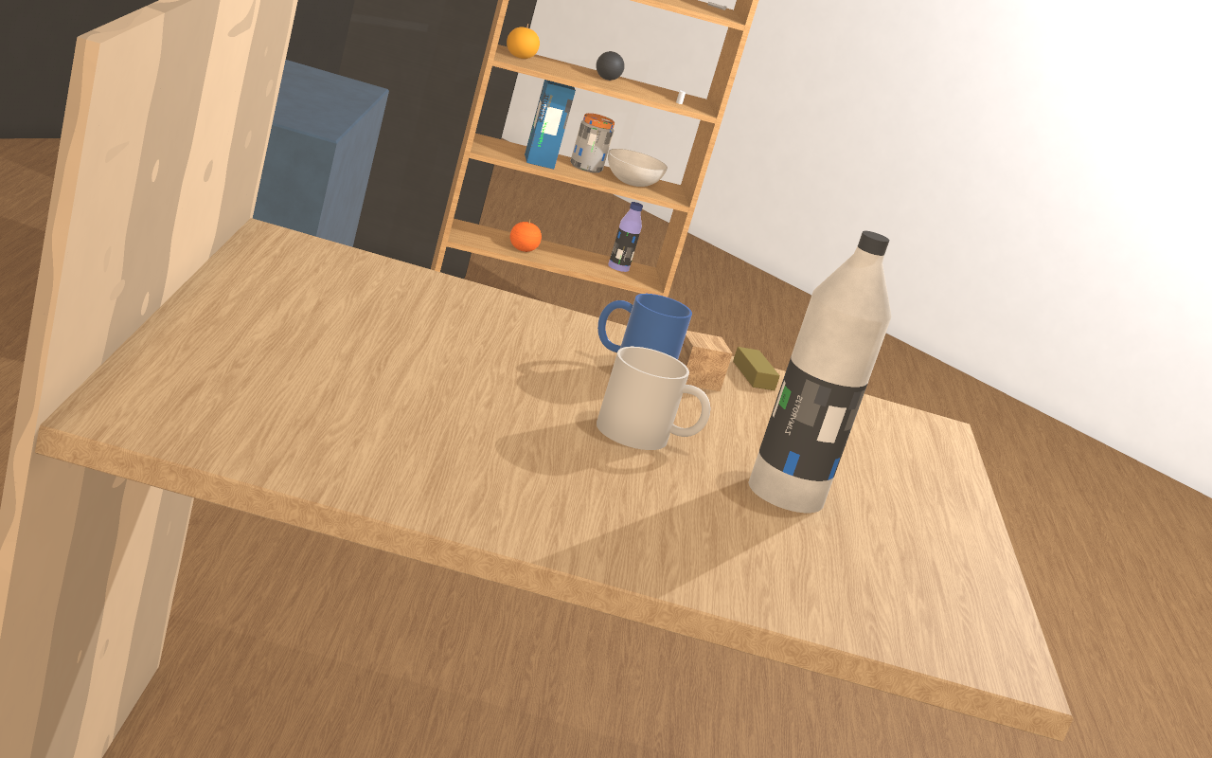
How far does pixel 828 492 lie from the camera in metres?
1.89

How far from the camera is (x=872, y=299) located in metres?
1.79

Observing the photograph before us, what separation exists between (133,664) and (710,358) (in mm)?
910

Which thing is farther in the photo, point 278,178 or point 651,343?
point 278,178

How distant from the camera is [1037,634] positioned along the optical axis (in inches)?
68.86

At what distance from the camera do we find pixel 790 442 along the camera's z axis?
184.3 centimetres

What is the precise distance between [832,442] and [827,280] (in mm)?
176

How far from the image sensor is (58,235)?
1496 millimetres

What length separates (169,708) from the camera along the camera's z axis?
2443mm

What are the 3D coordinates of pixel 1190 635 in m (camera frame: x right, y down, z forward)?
(1.261, 0.553, 3.670)

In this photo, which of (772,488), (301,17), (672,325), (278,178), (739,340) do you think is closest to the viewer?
(772,488)

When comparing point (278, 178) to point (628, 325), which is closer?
point (628, 325)

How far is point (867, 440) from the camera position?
2.13 metres

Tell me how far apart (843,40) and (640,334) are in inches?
127.14

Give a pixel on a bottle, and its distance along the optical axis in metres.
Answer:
(825, 382), 1.812 metres

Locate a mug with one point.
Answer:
(647,399)

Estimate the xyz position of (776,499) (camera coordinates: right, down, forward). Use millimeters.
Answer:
(187, 132, 1865)

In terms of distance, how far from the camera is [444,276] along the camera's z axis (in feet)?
7.42

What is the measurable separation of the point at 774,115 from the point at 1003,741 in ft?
8.80
